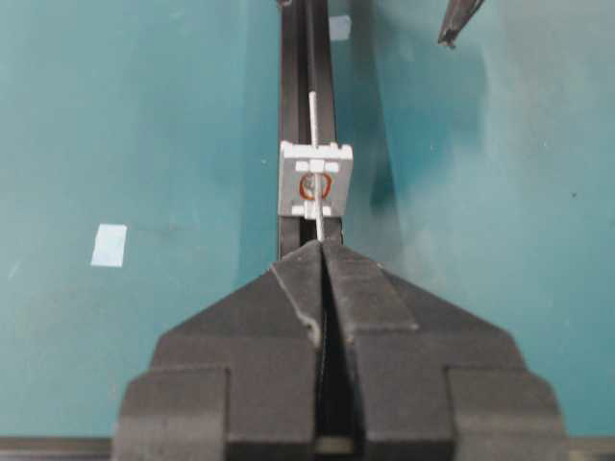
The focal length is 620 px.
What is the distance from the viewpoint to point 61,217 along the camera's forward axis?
230mm

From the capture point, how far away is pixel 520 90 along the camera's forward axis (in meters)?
0.289

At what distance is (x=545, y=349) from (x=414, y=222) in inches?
2.57

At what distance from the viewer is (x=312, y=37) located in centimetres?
24.2

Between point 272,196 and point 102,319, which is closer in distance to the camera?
point 102,319

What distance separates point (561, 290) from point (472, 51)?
13.3cm

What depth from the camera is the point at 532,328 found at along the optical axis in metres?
0.218

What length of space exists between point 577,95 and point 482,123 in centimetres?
5.2

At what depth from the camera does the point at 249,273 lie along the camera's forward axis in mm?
222

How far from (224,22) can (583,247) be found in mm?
191

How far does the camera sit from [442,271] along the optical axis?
9.01 inches

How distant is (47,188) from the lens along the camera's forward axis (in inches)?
9.32

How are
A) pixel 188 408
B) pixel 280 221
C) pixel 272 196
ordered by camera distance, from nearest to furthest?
1. pixel 188 408
2. pixel 280 221
3. pixel 272 196

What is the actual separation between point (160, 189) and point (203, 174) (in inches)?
0.69

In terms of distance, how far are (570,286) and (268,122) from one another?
13.6cm

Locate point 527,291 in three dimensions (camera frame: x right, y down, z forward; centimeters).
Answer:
(8.1, 1.9, 22.6)

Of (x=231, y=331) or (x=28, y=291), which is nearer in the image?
(x=231, y=331)

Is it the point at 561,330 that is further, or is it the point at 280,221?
the point at 561,330

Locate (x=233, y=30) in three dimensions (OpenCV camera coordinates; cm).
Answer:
(-3.3, -10.0, 29.8)

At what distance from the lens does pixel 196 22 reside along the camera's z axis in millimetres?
299

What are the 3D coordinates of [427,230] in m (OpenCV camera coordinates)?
(0.047, -0.003, 0.239)

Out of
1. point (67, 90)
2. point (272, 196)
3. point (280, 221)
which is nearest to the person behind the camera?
point (280, 221)

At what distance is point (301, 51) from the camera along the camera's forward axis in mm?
239
